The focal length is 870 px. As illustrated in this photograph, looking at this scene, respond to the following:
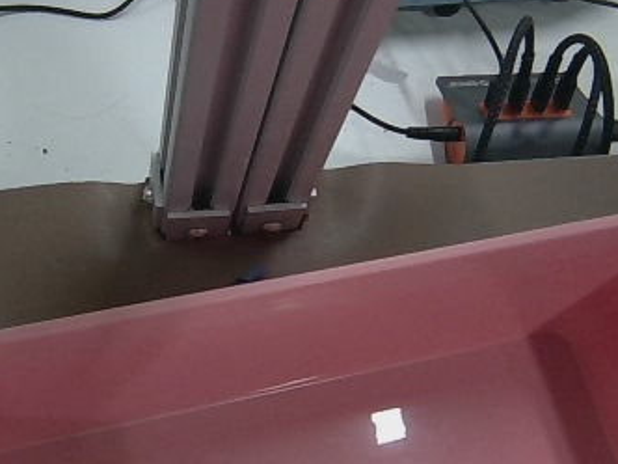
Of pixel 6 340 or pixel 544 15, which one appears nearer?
pixel 6 340

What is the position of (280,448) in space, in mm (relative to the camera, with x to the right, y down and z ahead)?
(-12, 86, 343)

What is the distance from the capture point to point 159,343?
0.274 metres

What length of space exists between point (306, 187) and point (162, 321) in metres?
0.115

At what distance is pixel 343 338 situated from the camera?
0.322m

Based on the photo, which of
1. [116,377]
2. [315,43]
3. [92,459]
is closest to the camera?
[315,43]

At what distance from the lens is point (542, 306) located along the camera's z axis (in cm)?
35.7

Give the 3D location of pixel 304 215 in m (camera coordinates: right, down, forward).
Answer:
(-0.002, -0.007, 0.378)

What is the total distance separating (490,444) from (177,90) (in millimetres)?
195

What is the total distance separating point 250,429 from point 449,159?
26.1 centimetres

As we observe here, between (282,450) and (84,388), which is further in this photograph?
(282,450)

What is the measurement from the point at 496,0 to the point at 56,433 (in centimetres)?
41.1

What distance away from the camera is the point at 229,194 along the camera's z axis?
348 mm

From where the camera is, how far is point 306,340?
312 millimetres

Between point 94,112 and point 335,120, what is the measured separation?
25.0 centimetres

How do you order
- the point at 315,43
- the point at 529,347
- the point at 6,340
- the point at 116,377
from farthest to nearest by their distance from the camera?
1. the point at 529,347
2. the point at 116,377
3. the point at 315,43
4. the point at 6,340

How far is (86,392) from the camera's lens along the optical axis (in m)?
0.294

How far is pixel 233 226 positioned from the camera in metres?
0.376

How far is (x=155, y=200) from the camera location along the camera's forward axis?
355mm

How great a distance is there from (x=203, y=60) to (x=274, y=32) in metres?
0.024

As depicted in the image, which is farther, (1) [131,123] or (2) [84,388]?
(1) [131,123]

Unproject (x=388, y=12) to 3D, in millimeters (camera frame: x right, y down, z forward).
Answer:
(23, -65, 261)

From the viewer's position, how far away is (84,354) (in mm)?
264
